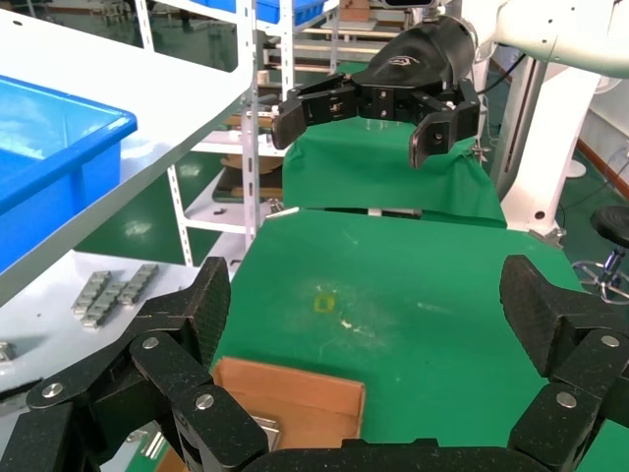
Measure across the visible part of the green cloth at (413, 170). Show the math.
Real size ≈ 63.6 cm
Endpoints: (285, 158), (488, 178)
Apparent size = √((488 − 285)² + (178 − 158)²) = 204 px
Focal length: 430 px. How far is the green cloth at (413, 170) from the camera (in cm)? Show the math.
Distance from the camera = focal length × real size ÷ apparent size = 430 × 63.6 ÷ 204 = 134.1 cm
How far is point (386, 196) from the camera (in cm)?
138.4
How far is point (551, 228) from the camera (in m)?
1.937
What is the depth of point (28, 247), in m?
0.294
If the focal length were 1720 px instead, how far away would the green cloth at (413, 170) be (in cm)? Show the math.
Distance from the camera = focal length × real size ÷ apparent size = 1720 × 63.6 ÷ 204 = 536.2 cm
